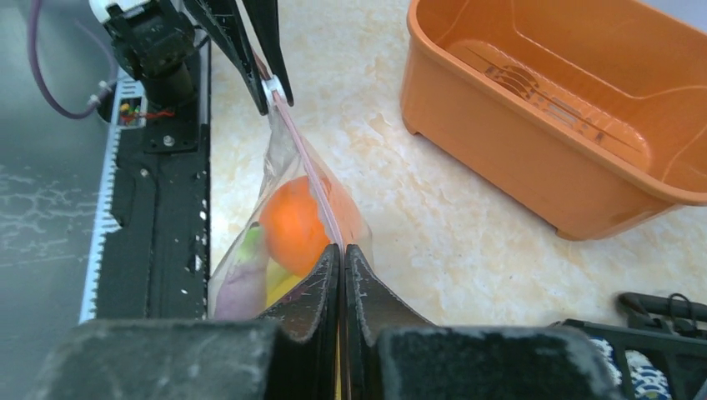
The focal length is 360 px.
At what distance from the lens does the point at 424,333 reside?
33mm

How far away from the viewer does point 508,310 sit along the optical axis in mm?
430

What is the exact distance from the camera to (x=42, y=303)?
38.2cm

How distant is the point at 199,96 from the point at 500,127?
0.417 metres

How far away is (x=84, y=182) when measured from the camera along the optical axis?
0.451 m

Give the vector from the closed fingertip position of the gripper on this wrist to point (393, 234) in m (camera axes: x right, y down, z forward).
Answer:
(0.055, 0.020, 0.312)

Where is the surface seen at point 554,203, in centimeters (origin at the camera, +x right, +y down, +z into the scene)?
(24.1, 0.1, 43.1)

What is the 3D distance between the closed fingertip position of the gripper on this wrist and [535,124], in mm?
298

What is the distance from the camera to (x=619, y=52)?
1.645 ft

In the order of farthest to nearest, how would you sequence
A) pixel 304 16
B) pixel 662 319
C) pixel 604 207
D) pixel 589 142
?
pixel 304 16
pixel 662 319
pixel 604 207
pixel 589 142

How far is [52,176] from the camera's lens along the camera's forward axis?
451 millimetres

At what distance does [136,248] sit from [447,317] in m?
0.372

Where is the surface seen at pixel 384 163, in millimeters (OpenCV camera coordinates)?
(44, -55, 511)

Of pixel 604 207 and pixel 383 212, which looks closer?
pixel 604 207

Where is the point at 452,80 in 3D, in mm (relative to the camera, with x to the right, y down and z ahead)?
(108, -134, 395)

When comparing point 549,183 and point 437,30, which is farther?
point 437,30

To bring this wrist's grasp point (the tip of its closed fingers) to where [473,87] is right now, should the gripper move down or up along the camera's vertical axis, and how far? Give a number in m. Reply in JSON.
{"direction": "up", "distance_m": 0.143}

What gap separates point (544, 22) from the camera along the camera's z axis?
0.537 metres

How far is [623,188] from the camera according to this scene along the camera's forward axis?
0.350 metres

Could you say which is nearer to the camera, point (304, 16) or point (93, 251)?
point (93, 251)

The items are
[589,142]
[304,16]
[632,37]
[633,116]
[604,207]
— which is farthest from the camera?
[304,16]

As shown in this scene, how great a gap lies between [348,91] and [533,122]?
0.972ft

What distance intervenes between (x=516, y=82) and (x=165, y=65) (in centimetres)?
51.0

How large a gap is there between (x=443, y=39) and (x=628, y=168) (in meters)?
0.342

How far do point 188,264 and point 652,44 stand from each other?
2.151ft

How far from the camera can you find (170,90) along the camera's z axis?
48.0 cm

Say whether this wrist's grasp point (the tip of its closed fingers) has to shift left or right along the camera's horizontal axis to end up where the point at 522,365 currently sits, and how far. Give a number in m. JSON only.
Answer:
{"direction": "right", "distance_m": 0.019}
